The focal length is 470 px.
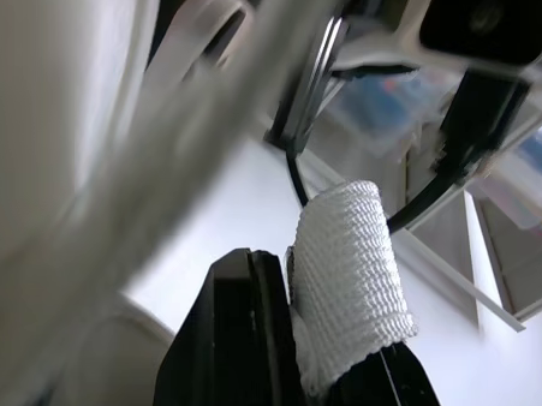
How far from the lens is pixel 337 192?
7.9 centimetres

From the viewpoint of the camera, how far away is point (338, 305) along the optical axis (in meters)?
0.07

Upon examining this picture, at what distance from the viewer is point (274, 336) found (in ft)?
0.21

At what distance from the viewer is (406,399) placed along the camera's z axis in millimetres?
62

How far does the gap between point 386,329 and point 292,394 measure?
0.62 inches

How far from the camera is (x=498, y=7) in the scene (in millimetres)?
118

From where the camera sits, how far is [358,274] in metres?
0.07

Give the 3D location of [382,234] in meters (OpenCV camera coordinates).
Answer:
(0.017, 0.005, 0.075)

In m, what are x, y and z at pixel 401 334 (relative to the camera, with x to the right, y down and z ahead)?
(0.018, 0.018, 0.066)

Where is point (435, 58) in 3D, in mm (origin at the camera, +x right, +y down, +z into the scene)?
(46, -41, 136)

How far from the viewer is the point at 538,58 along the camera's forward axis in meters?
0.12

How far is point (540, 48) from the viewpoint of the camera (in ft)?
0.38

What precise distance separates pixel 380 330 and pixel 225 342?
0.02 m

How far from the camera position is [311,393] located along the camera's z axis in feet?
0.21
